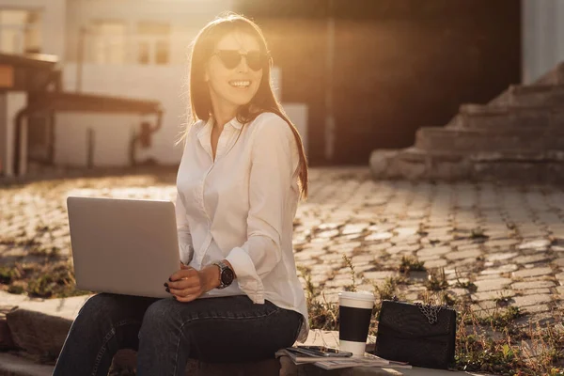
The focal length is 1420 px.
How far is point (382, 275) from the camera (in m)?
8.554
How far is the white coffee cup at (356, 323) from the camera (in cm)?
537.5
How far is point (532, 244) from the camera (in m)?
9.606
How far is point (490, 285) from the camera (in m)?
7.808
